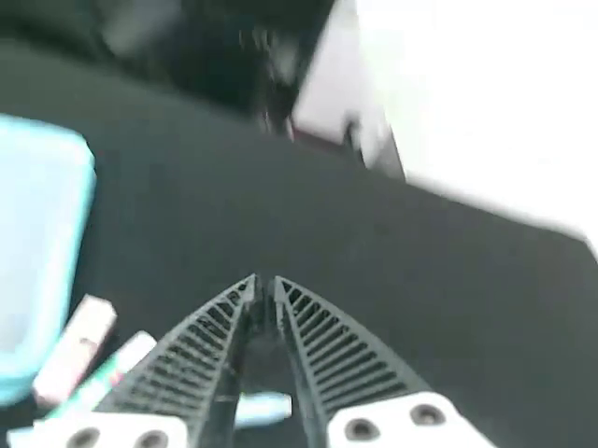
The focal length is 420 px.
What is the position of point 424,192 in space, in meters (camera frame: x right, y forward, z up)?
(0.154, 0.499, 0.031)

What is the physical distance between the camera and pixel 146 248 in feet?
1.017

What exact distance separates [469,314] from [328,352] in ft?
1.093

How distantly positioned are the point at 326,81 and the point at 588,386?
1.403 meters

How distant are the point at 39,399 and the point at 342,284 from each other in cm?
22.2

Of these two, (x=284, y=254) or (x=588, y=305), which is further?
(x=588, y=305)

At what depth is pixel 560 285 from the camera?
0.467 m

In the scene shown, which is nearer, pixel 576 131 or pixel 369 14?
pixel 576 131

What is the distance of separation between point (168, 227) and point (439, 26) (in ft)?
3.866

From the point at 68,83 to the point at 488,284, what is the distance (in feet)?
1.480

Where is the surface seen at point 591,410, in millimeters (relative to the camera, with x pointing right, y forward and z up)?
(253, 357, -162)

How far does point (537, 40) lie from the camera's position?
102.2cm

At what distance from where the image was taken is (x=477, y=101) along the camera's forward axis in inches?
46.59

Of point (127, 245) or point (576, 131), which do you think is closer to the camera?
point (127, 245)

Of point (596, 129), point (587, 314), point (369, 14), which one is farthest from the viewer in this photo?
point (369, 14)

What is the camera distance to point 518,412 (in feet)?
1.080

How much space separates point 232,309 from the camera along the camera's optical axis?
111 millimetres

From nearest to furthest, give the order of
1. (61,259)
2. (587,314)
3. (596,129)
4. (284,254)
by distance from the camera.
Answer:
(61,259) → (284,254) → (587,314) → (596,129)

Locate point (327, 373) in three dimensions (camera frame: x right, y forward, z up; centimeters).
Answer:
(0.7, 8.7, -3.2)

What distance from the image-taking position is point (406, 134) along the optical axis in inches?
56.69

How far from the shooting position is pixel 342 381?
0.085 meters

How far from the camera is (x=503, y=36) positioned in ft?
3.570

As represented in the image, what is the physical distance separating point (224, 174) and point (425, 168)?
1.130m
